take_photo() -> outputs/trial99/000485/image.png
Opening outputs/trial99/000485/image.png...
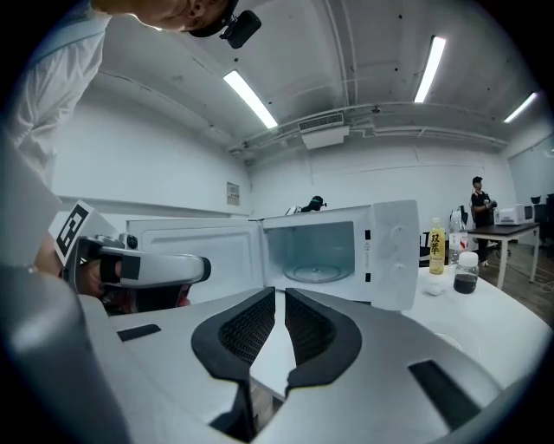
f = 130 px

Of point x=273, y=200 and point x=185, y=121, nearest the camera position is point x=185, y=121.
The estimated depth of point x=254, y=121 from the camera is 234 centimeters.
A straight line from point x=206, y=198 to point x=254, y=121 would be 190 centimeters long.
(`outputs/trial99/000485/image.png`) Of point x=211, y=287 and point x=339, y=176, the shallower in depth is point x=211, y=287.
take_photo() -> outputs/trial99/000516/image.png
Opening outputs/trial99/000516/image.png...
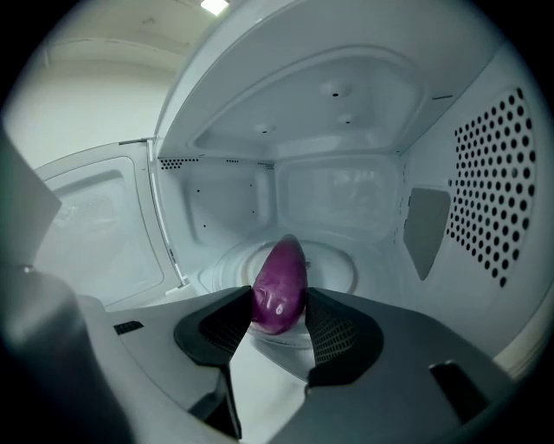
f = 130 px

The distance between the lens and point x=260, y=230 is 33 centimeters.
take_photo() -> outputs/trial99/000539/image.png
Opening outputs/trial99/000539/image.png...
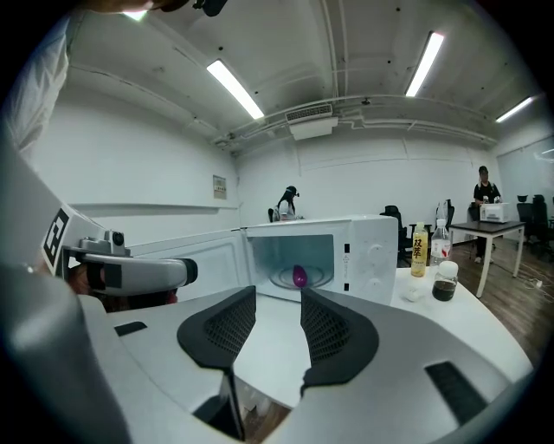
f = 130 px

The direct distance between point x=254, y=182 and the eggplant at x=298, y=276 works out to 322 centimeters.
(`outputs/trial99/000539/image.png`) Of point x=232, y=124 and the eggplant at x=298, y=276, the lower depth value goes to the eggplant at x=298, y=276.
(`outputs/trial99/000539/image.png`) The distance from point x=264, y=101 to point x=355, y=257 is 309 centimeters.
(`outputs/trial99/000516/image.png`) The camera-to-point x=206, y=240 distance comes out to 21 centimeters.
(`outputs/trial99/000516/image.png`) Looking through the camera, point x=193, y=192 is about 19 centimeters away.
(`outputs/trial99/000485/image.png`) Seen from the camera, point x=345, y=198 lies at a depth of 263 centimeters.
